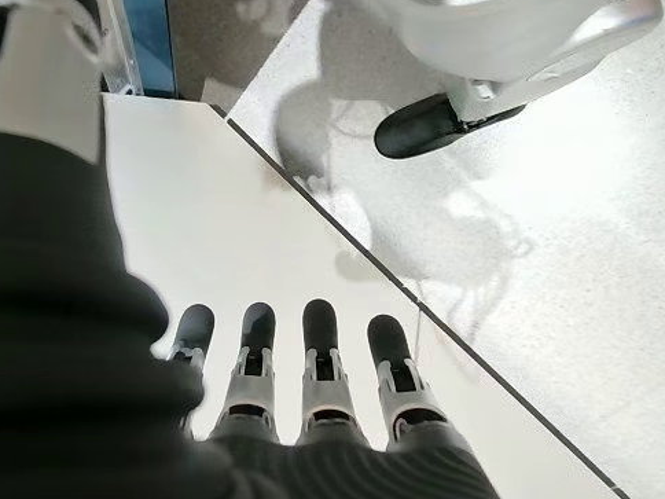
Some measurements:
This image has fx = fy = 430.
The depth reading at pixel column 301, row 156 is 25.9 inches.
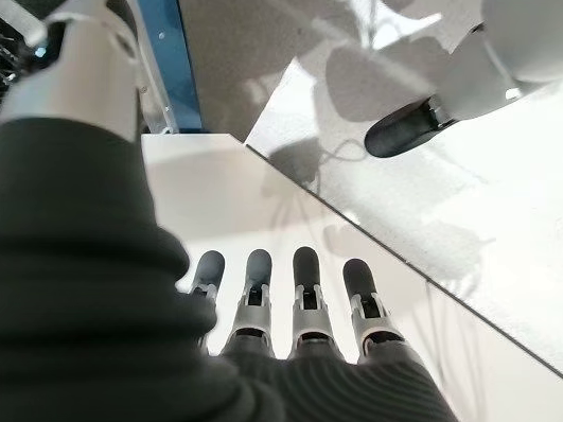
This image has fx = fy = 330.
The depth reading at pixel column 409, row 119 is 20.8 inches.
